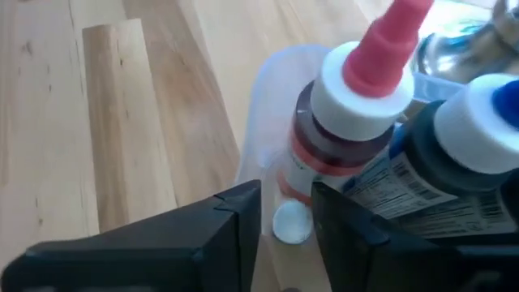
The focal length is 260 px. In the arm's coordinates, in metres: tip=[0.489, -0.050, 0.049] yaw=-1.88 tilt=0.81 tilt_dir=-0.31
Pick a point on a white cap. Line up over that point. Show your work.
White cap: pixel (478, 139)
Where the gripper would land: (289, 191)
Offset right in the picture ~ 0.047 m
Offset up in the picture ~ 0.002 m
Picture right, in the arm's axes = (cos(yaw), sin(yaw)) = (cos(-1.88), sin(-1.88)) = (-0.304, -0.953)
Picture up, in the arm's axes = (-sin(yaw), cos(yaw)) = (0.953, -0.304)
Move = offset right * picture right + offset up * picture up = 0.047 * (-0.304, -0.953) + 0.002 * (0.953, -0.304) = (-0.012, -0.045) m
Goal = tip + move = (0.489, -0.050) + (-0.012, -0.045) = (0.477, -0.095) m
Length of the move = sqrt((-0.012)**2 + (-0.045)**2) = 0.047 m
Lined up already (within 0.02 m)? 0.047 >= 0.02, so no
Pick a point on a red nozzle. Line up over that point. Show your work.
Red nozzle: pixel (375, 62)
Where the gripper would land: (289, 191)
Offset right in the picture ~ 0.015 m
Offset up in the picture ~ 0.013 m
Picture right, in the arm's axes = (cos(yaw), sin(yaw)) = (cos(-1.88), sin(-1.88)) = (-0.304, -0.953)
Picture up, in the arm's axes = (-sin(yaw), cos(yaw)) = (0.953, -0.304)
Move = offset right * picture right + offset up * picture up = 0.015 * (-0.304, -0.953) + 0.013 * (0.953, -0.304) = (0.008, -0.018) m
Goal = tip + move = (0.489, -0.050) + (0.008, -0.018) = (0.497, -0.068) m
Length of the move = sqrt(0.008**2 + (-0.018)**2) = 0.01970 m
Lined up already (within 0.02 m)? 0.01970 < 0.02, so yes
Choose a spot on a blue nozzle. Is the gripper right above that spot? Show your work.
Blue nozzle: pixel (505, 98)
Where the gripper would land: (289, 191)
Offset right in the picture ~ 0.051 m
Offset up in the picture ~ 0.010 m
Picture right, in the arm's axes = (cos(yaw), sin(yaw)) = (cos(-1.88), sin(-1.88)) = (-0.304, -0.953)
Picture up, in the arm's axes = (-sin(yaw), cos(yaw)) = (0.953, -0.304)
Move = offset right * picture right + offset up * picture up = 0.051 * (-0.304, -0.953) + 0.010 * (0.953, -0.304) = (-0.006, -0.052) m
Goal = tip + move = (0.489, -0.050) + (-0.006, -0.052) = (0.483, -0.102) m
Length of the move = sqrt((-0.006)**2 + (-0.052)**2) = 0.052 m
Lined up (within 0.02 m)? 0.052 >= 0.02, so no
